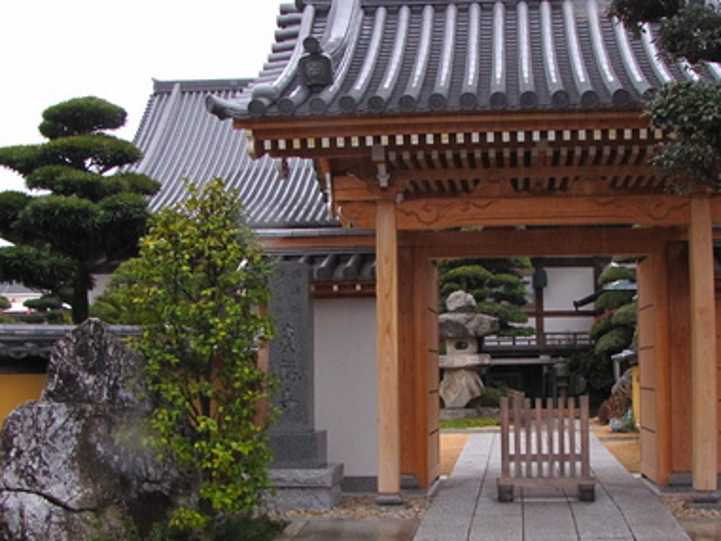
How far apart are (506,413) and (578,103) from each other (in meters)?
3.42

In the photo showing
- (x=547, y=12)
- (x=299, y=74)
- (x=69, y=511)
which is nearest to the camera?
(x=69, y=511)

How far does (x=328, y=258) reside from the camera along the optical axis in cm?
1111

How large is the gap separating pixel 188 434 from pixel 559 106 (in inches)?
177

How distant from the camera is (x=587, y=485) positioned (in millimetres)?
9453

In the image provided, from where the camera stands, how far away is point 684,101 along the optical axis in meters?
6.17

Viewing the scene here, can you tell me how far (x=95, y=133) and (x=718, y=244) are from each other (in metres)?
8.80

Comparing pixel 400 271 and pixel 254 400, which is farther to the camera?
pixel 400 271

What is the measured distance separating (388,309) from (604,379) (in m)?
16.7

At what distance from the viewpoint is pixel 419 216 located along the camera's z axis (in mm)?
9774

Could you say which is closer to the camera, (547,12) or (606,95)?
(606,95)

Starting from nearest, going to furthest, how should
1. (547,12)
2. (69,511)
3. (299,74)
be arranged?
(69,511) < (299,74) < (547,12)

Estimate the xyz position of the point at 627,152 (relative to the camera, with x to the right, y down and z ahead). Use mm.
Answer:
(2777, -1233, 9198)

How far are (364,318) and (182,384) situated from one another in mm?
3494

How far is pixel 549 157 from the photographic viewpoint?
9.47m

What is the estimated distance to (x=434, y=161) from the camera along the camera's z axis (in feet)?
31.2

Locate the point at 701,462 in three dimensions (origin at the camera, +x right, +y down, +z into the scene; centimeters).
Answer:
(352, 198, 892)

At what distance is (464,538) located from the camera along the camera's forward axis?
8.30 m

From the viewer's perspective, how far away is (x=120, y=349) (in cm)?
806

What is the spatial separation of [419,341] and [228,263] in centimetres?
356

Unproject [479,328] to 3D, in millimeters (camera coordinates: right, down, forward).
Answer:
(3313, 1600, 24643)

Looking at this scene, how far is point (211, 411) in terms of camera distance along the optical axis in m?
8.38

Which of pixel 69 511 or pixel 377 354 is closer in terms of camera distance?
pixel 69 511
